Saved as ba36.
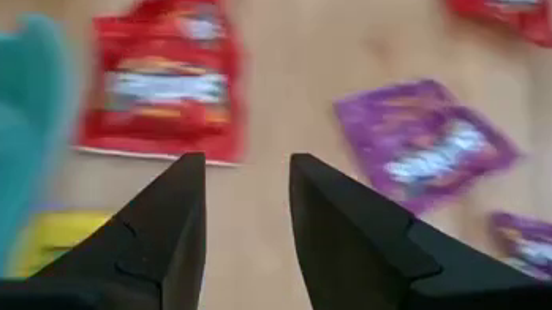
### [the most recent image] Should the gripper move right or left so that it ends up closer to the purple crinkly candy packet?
right

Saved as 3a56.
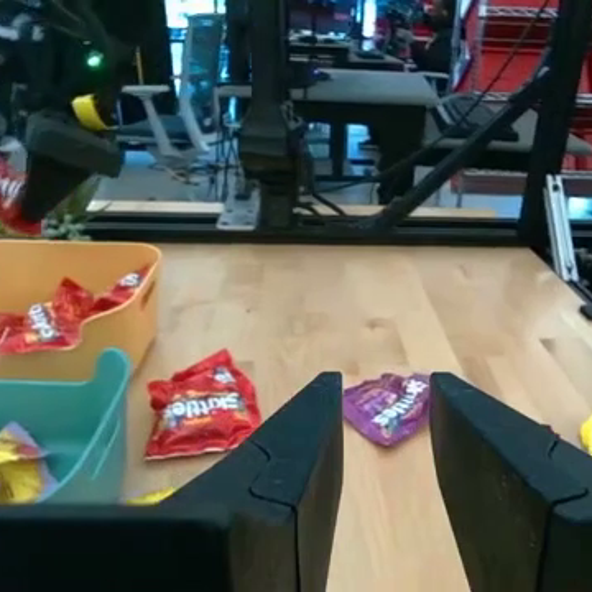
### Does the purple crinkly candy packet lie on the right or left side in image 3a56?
right

